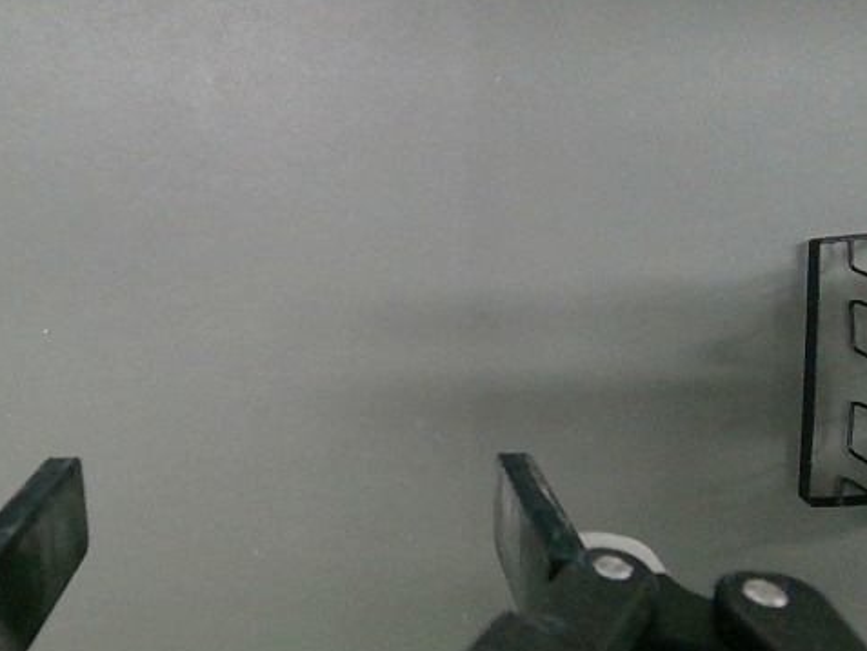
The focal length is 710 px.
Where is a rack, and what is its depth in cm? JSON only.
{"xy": [858, 373], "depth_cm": 57.8}
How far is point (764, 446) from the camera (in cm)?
59.1
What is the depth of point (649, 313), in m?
0.579
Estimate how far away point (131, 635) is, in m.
0.635
